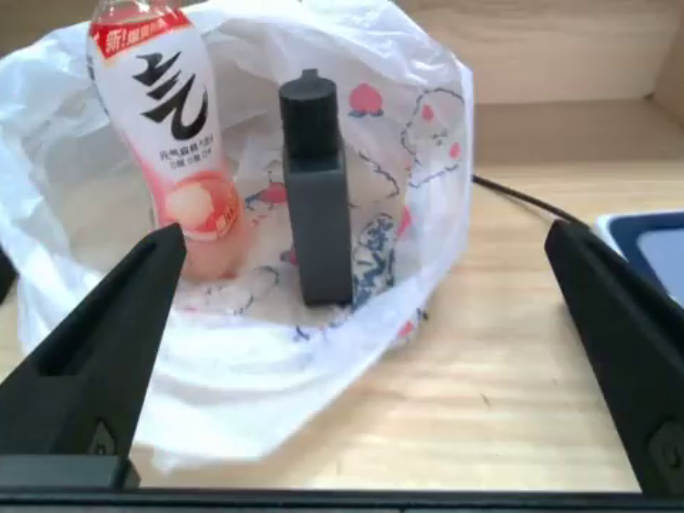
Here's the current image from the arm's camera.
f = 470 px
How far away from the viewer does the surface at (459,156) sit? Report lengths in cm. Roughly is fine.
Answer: 28 cm
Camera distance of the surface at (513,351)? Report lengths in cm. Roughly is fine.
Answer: 29 cm
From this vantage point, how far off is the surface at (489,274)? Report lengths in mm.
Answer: 337 mm
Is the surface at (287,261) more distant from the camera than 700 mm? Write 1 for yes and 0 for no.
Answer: 0
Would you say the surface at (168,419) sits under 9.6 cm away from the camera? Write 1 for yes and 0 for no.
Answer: 0
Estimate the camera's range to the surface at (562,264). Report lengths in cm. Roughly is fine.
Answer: 12 cm
